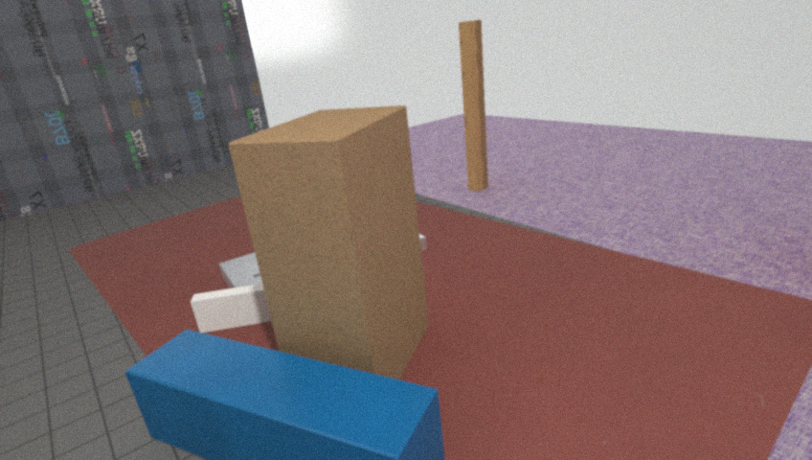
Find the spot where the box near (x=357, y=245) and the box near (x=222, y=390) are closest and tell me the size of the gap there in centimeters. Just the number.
1
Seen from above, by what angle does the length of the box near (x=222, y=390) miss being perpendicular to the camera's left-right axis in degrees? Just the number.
62
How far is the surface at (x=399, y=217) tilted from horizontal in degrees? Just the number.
90
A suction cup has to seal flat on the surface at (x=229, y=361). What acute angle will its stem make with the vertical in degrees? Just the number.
0
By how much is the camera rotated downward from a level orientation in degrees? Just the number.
22
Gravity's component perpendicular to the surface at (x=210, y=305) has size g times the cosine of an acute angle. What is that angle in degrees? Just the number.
90
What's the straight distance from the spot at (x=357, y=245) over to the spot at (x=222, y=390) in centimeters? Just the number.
8
